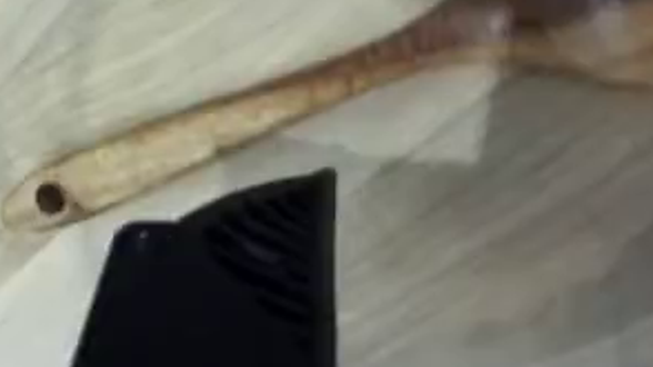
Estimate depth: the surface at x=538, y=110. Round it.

21 centimetres

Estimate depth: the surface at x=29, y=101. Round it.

25 centimetres

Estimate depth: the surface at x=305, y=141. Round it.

23 centimetres

